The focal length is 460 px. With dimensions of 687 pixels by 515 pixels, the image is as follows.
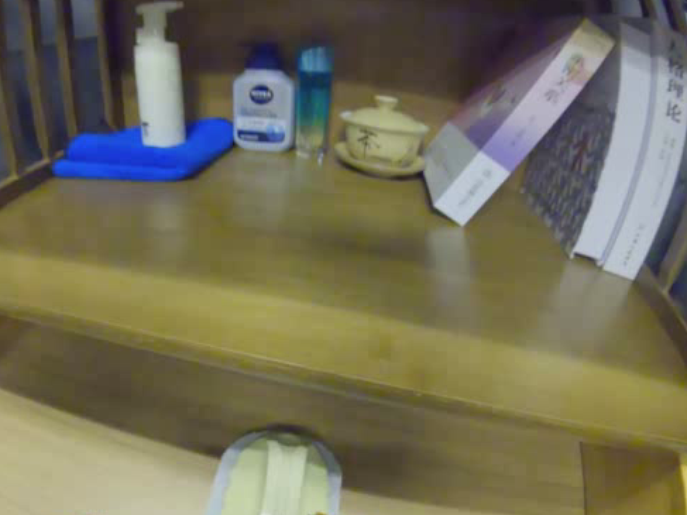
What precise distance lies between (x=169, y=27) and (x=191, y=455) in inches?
17.38

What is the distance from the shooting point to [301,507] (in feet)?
0.74

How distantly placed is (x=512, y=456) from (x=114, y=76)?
22.73 inches

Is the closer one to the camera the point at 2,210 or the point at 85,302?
the point at 85,302

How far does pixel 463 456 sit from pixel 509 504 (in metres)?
0.06

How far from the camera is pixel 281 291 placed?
23.5 cm

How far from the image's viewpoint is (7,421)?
0.768 feet

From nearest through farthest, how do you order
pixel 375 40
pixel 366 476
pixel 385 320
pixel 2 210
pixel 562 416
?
1. pixel 562 416
2. pixel 385 320
3. pixel 366 476
4. pixel 2 210
5. pixel 375 40

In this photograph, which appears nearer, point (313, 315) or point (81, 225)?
point (313, 315)

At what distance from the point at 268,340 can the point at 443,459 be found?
17.5 cm

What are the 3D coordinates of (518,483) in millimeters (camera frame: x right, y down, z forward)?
(138, 168, 269)

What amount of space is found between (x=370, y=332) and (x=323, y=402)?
4.91 inches

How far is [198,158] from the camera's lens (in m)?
0.39

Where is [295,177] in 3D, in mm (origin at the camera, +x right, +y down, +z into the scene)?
(-40, -83, 405)

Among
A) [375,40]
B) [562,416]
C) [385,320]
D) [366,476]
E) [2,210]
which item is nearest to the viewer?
[562,416]

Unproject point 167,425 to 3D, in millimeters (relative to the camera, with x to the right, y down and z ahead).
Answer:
(-115, 128, 266)

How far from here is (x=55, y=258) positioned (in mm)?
238

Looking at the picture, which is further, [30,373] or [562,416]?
[30,373]

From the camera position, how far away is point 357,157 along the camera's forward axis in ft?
1.40

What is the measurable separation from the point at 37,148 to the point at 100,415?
29.9 cm

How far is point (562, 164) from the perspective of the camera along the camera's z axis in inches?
14.60

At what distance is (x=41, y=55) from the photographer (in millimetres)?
314

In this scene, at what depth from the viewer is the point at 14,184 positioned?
12.26 inches
